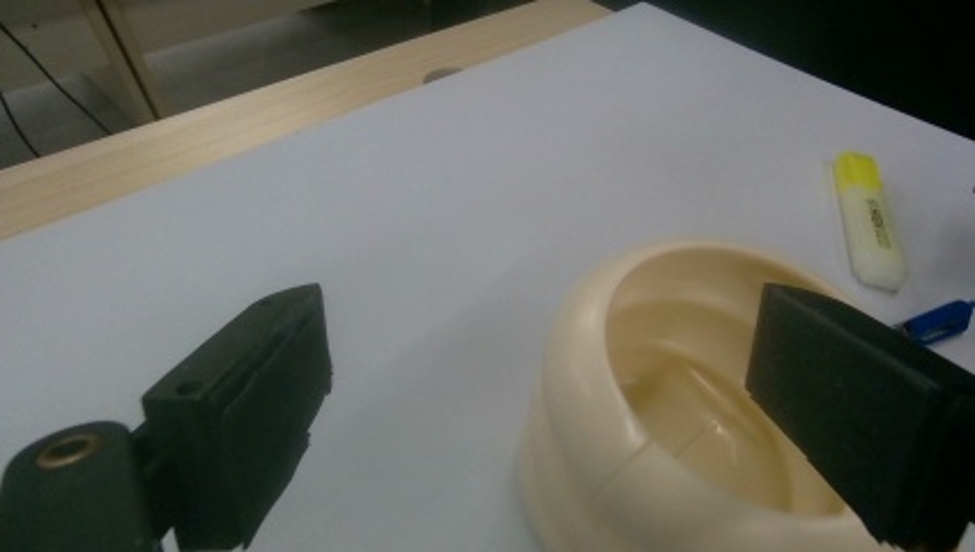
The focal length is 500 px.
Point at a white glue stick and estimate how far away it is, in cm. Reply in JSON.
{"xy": [872, 244], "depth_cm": 28.5}
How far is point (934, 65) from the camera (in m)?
0.49
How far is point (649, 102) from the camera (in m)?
0.39
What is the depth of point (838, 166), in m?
0.34
